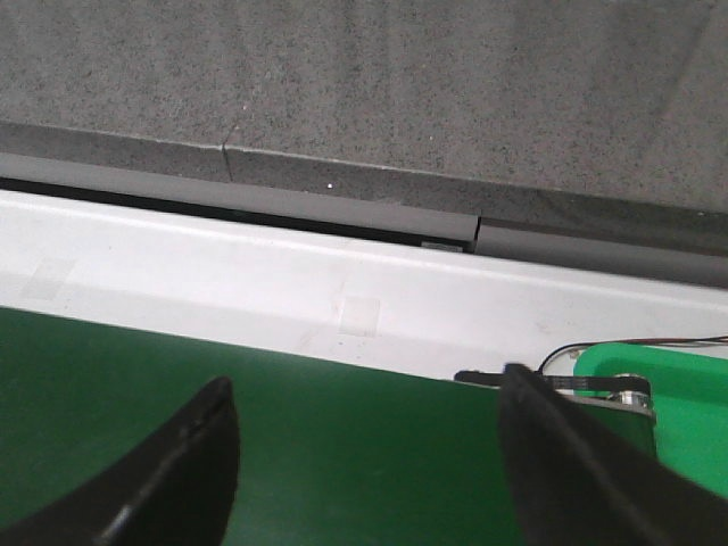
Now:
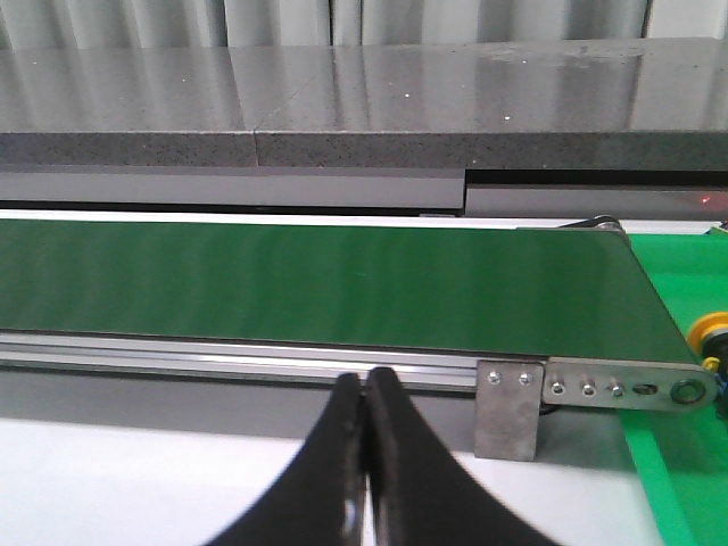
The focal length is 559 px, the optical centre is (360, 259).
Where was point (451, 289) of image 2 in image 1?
[429, 528]
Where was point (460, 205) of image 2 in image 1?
[471, 239]
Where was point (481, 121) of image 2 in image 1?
[510, 150]
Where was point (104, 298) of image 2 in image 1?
[25, 498]
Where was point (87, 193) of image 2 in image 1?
[33, 179]
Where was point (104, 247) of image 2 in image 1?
[31, 379]
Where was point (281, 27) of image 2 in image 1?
out of view
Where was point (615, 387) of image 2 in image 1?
out of view
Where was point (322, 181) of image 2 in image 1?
[308, 200]
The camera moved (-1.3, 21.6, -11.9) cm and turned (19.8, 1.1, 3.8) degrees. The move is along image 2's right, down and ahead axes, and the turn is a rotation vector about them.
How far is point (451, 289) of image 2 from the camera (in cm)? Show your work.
Same point in image 1: (429, 528)
Lens distortion: small
Corrected for the turn = (429, 528) rotated by (-19.8, -1.1, -3.8) degrees = (466, 819)
Disparity in y = 819 - 289 = 530 px
Pixels from centre = 819 - 259 = 560 px
Depth = (focal length * move down - pixels from centre * move ahead) / disparity = (559 * 21.6 - 560 * (-11.9)) / 530 = (12074.4 - (-6664)) / 530 = 18738.4 / 530 = 35.4 cm
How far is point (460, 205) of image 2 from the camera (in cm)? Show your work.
Same point in image 1: (471, 239)
Lens distortion: small
Corrected for the turn = (471, 239) rotated by (-19.8, -1.1, -3.8) degrees = (470, 430)
Disparity in y = 430 - 205 = 225 px
Pixels from centre = 430 - 259 = 171 px
Depth = (focal length * move down - pixels from centre * move ahead) / disparity = (559 * 21.6 - 171 * (-11.9)) / 225 = (12074.4 - (-2034.9)) / 225 = 14109.3 / 225 = 62.7 cm
